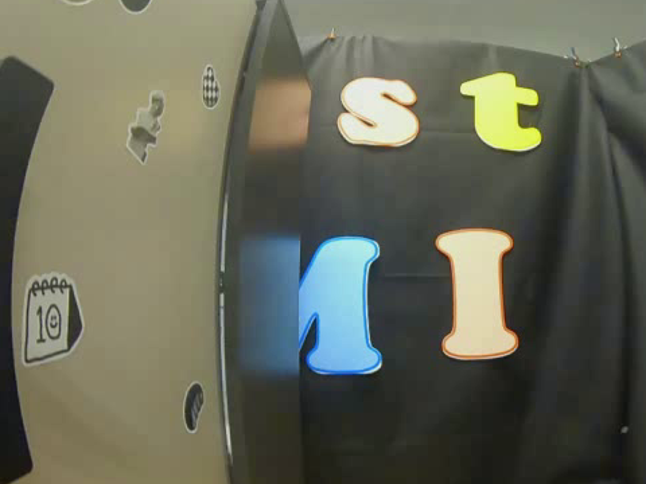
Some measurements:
<question>Identify the one closer to the camera: the spot at (x=112, y=219) or the spot at (x=517, y=149). Use a full sentence.</question>
<answer>Measured from the camera, the closer of the spot at (x=112, y=219) and the spot at (x=517, y=149) is the spot at (x=112, y=219).</answer>
<question>Identify the one closer to the camera: the spot at (x=256, y=106) or the spot at (x=139, y=223). Use a full sentence.</question>
<answer>Measured from the camera, the closer of the spot at (x=256, y=106) and the spot at (x=139, y=223) is the spot at (x=139, y=223).</answer>
<question>Measure how far the spot at (x=625, y=112) and the spot at (x=139, y=223) are from each other. I need it in centimetres. Use a full sentence.</question>
<answer>The distance from the spot at (x=625, y=112) to the spot at (x=139, y=223) is 103 cm.</answer>
<question>At what distance from the camera does the spot at (x=370, y=265) appear (centimetres)? Use a full sentence.</question>
<answer>The distance from the camera to the spot at (x=370, y=265) comes out to 86 cm.</answer>
<question>how far away is the spot at (x=606, y=237) from the camera in this shot
I need it in centimetres. Use a full sentence.</question>
<answer>The spot at (x=606, y=237) has a depth from the camera of 77 cm.</answer>
<question>Let me know the depth of the spot at (x=625, y=112). I need it in centimetres. Use a full sentence.</question>
<answer>The spot at (x=625, y=112) lies at roughly 81 cm from the camera.</answer>
<question>How far is the spot at (x=370, y=265) away from the spot at (x=112, y=219) (centimetres)? Use a full sentence.</question>
<answer>The straight-line distance between the spot at (x=370, y=265) and the spot at (x=112, y=219) is 66 cm.</answer>
<question>Calculate the distance from the spot at (x=517, y=149) to the spot at (x=256, y=106). I need it in centimetres. Use a full sentence.</question>
<answer>The spot at (x=256, y=106) lies at a distance from the spot at (x=517, y=149) of about 72 cm.</answer>
